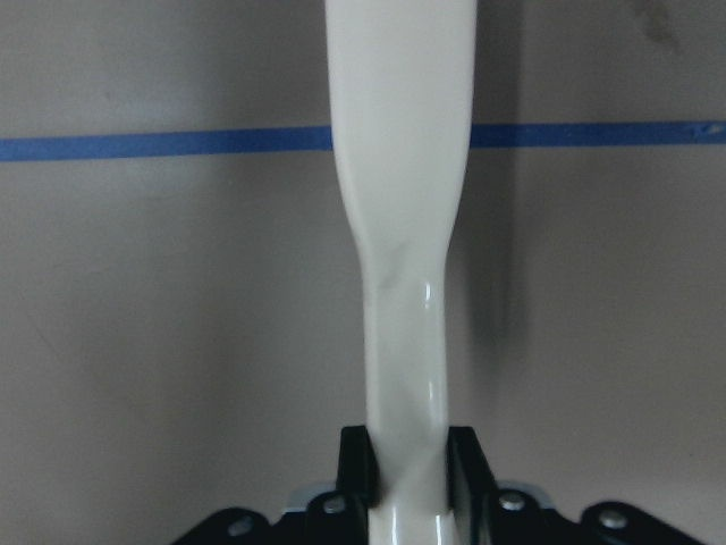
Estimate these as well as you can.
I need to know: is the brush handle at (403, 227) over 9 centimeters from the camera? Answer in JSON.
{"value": true}
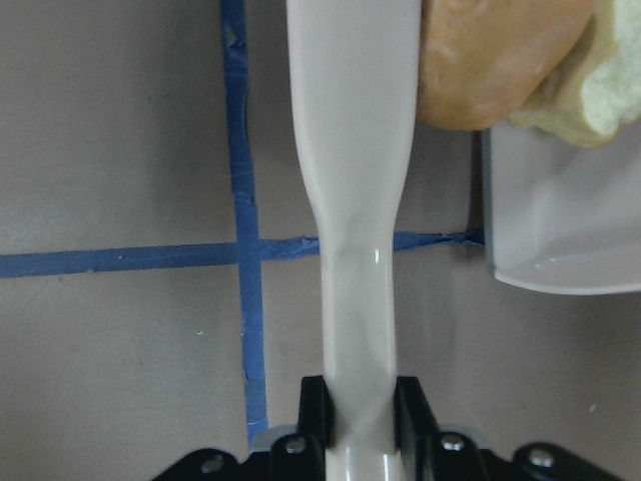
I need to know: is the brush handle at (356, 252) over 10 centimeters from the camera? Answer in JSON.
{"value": true}
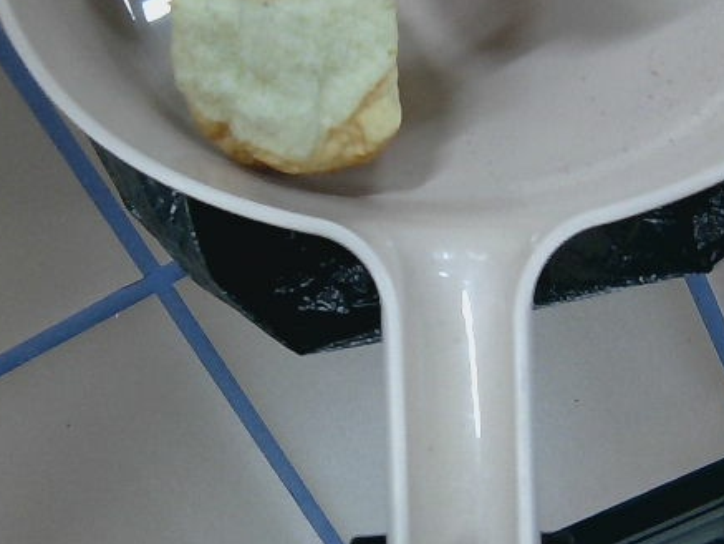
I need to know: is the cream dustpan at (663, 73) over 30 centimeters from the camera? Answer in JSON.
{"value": false}
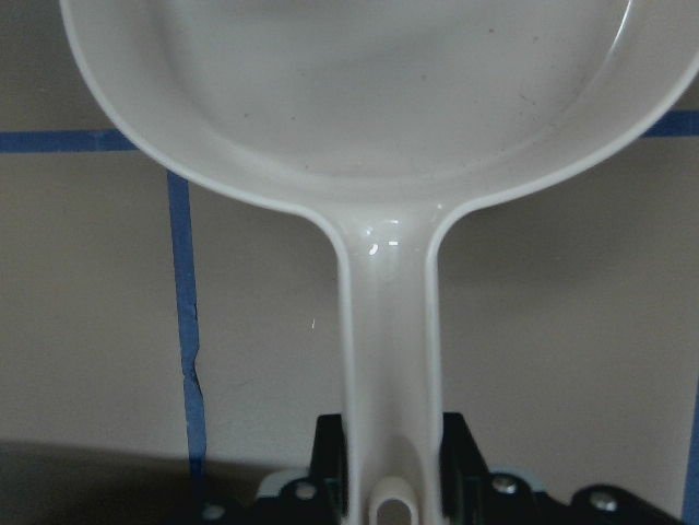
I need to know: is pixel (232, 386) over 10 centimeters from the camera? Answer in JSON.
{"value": true}
